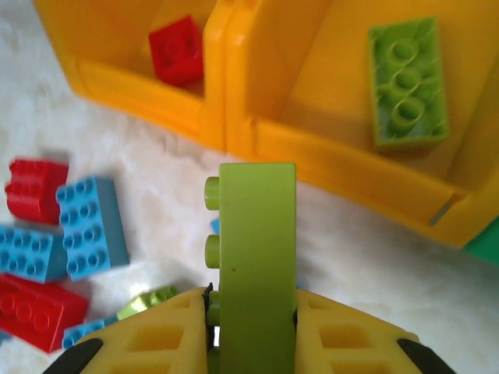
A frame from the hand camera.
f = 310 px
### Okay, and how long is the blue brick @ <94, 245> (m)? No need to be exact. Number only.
0.06

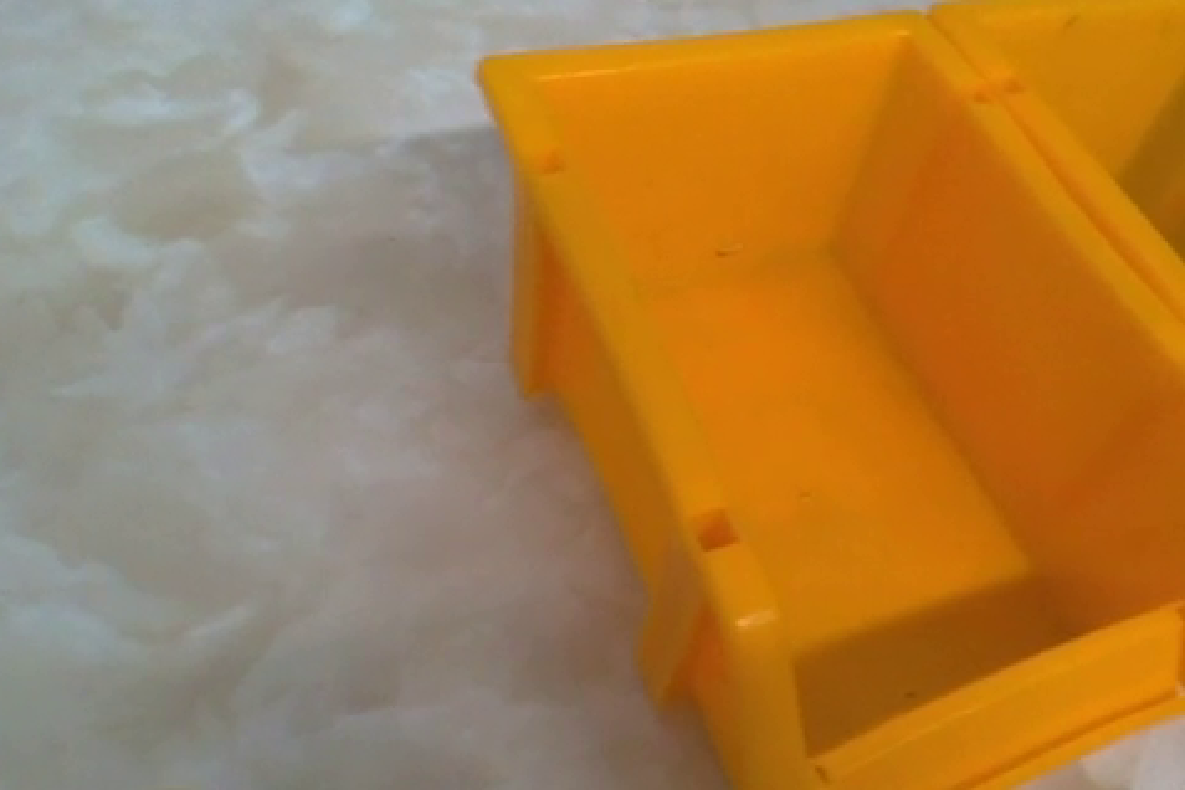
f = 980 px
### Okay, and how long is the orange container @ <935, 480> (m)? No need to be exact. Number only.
0.18

